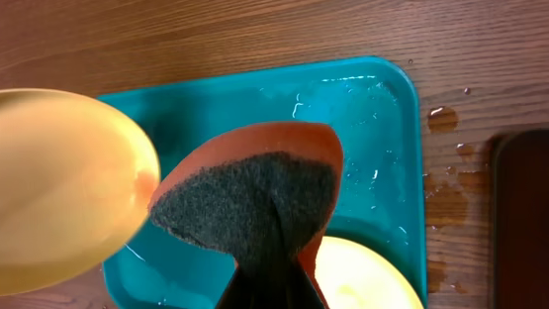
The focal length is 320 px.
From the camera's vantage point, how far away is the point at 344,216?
33.5cm

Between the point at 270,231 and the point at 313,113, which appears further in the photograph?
the point at 313,113

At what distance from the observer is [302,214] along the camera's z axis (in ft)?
0.278

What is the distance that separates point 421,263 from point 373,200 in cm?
7.3

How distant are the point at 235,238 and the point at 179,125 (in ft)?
1.071

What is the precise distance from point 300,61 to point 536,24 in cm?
19.9

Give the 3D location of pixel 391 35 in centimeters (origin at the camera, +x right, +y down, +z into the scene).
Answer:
(10.9, -11.1, 29.9)

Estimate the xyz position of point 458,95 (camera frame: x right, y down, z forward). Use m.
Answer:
(0.164, -0.052, 0.287)

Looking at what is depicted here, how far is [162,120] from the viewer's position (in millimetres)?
395

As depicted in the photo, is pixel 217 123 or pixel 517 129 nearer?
pixel 517 129

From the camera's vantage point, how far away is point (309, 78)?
32.6cm

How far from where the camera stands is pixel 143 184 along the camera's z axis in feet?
0.991

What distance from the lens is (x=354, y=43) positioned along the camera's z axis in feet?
1.019

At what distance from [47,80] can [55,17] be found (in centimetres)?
9.0

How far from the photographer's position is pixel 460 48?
0.282 metres

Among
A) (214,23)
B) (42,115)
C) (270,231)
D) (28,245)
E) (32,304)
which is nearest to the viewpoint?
(270,231)

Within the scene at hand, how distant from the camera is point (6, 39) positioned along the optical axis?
1.561 ft

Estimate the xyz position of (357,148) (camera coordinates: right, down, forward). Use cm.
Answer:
(8.3, -0.6, 32.1)

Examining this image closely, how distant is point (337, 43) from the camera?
316 millimetres

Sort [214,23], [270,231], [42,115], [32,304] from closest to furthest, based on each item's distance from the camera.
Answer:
[270,231] < [42,115] < [214,23] < [32,304]

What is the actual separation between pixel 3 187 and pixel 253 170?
0.871 ft

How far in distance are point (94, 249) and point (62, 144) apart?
106mm

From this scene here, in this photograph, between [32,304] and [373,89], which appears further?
[32,304]
